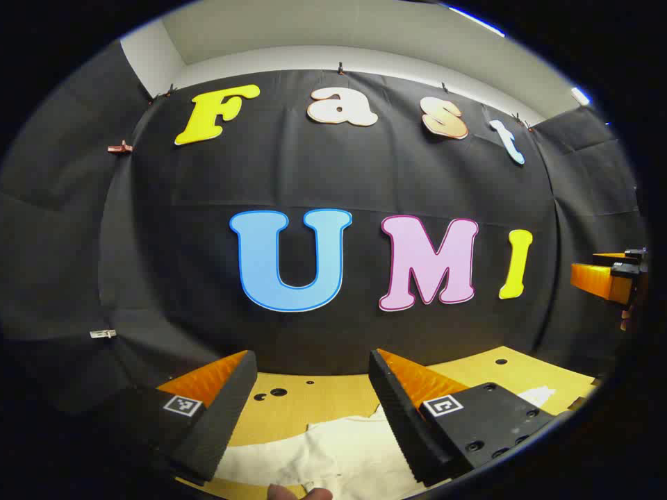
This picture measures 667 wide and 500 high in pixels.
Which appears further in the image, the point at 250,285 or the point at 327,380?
the point at 327,380

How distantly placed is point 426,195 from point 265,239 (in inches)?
19.93

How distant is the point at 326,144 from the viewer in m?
0.607

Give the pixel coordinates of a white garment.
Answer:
(349,451)

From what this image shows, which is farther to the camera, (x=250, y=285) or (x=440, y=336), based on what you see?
(x=440, y=336)

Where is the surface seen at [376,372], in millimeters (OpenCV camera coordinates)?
(29, 87, 119)

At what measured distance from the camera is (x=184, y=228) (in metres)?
0.550

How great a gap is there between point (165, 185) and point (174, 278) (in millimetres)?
343

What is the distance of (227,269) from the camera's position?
57.2 centimetres

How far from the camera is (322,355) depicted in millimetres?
656

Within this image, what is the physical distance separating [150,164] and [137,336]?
672 millimetres

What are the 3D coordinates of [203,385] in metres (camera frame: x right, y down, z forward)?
(-0.065, 0.079, 0.079)

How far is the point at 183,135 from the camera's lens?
542mm

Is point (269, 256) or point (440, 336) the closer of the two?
point (269, 256)

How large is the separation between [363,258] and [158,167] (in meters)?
0.757

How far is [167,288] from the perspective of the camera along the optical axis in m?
0.553

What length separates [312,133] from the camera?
0.604m

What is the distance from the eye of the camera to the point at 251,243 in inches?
22.54

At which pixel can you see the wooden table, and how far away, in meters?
(315, 396), 0.554 meters

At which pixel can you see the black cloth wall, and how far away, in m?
[315,180], 0.598 m
